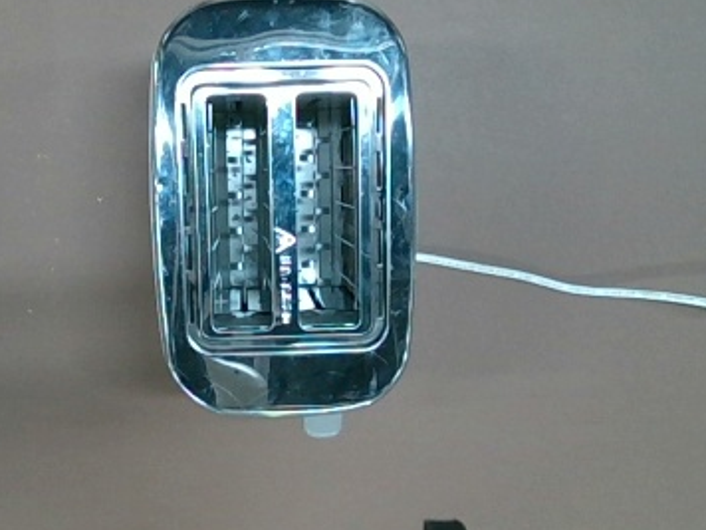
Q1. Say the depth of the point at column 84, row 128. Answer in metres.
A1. 0.588 metres

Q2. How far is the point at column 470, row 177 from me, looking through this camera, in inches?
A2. 24.9 inches

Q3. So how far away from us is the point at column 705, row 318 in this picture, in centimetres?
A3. 67.2 centimetres

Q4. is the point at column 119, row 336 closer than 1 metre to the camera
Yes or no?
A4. yes

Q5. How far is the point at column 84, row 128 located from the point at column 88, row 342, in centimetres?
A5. 17.4 centimetres

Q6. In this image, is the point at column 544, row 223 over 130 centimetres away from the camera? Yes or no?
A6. no

